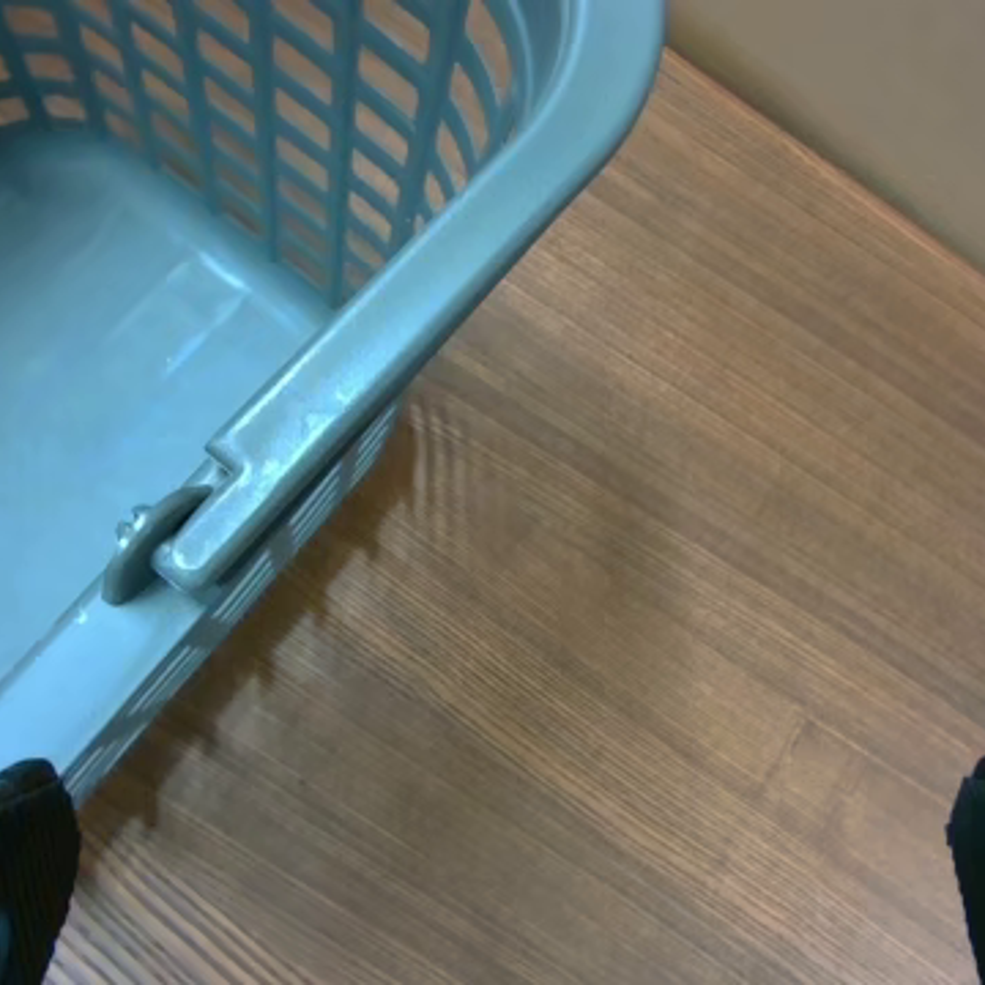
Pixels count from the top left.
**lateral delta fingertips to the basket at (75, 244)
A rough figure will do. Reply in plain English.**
Compared with the fingertips, the basket sits off to the side by 0.20 meters left.

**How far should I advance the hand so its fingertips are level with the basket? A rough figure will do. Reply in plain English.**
The remaining forward travel before the fingers are even with the basket is 0.34 meters.

